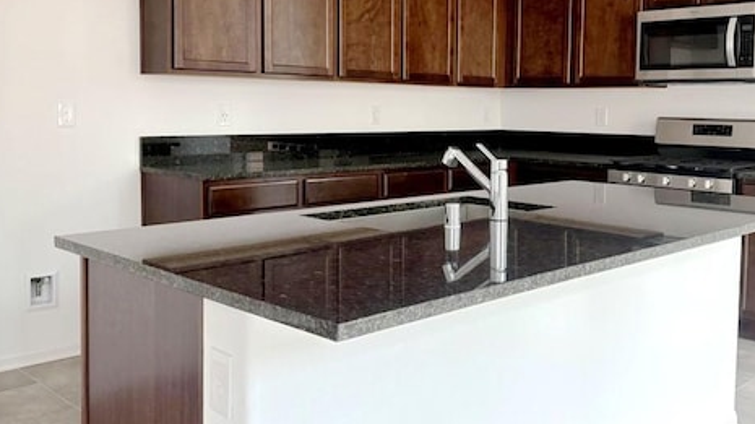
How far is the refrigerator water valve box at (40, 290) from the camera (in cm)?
354.0
